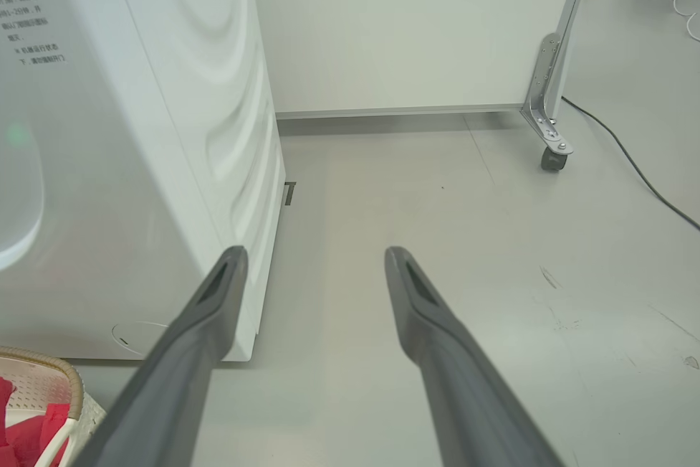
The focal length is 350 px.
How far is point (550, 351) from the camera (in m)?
0.46
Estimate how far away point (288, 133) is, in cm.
91.2
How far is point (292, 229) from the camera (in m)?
0.66
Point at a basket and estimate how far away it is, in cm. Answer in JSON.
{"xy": [46, 380], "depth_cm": 36.9}
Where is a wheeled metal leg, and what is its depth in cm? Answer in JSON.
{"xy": [558, 148], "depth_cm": 69.3}
